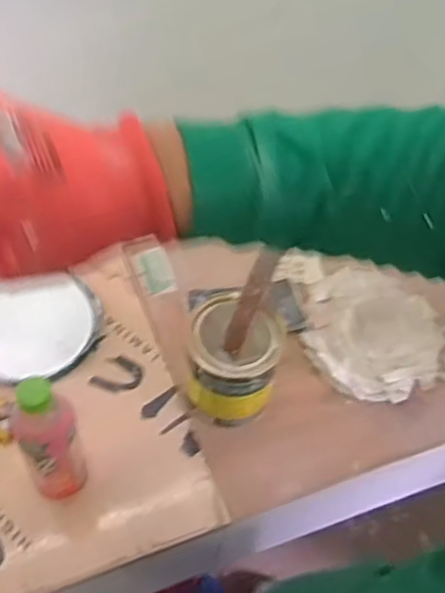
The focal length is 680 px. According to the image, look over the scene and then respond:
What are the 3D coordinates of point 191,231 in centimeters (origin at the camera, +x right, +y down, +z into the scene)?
(-1.5, -3.2, 33.3)

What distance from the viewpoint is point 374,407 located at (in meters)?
0.86

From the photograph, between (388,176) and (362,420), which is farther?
(362,420)

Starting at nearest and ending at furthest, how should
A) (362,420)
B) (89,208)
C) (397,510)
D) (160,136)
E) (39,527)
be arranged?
(89,208), (160,136), (39,527), (362,420), (397,510)

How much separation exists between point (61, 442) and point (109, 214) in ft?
1.28

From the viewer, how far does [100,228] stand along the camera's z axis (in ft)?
1.02

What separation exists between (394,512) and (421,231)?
143.6 centimetres

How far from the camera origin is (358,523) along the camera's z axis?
5.584 feet

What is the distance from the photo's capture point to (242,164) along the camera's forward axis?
333 millimetres

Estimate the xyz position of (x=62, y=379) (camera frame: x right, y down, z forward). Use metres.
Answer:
(-0.198, 0.103, 0.829)

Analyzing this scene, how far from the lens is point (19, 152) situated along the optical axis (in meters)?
0.27

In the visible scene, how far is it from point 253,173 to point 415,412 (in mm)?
600

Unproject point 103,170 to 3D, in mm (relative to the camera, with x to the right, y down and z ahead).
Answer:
(-54, -57, 305)

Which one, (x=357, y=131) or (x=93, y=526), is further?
(x=93, y=526)

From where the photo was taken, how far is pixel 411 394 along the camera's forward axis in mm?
852

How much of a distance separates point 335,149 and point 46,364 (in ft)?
1.94

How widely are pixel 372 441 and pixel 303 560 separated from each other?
904mm

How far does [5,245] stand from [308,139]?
158mm

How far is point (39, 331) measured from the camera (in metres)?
0.86

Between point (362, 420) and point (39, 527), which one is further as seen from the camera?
point (362, 420)

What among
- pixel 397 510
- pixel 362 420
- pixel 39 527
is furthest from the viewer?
pixel 397 510

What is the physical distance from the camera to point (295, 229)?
35.5 cm

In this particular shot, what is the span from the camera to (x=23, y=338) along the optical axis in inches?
33.50
